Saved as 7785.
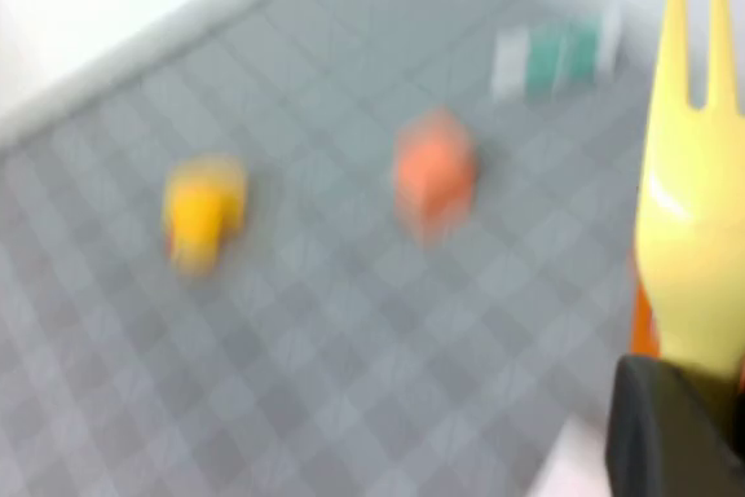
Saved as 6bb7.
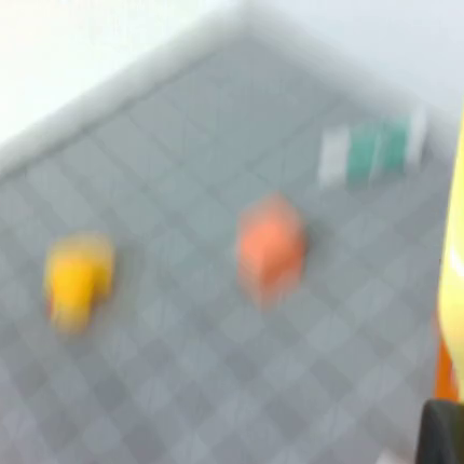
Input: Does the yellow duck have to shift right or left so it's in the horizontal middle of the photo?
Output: Right
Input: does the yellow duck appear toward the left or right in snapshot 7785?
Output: Left
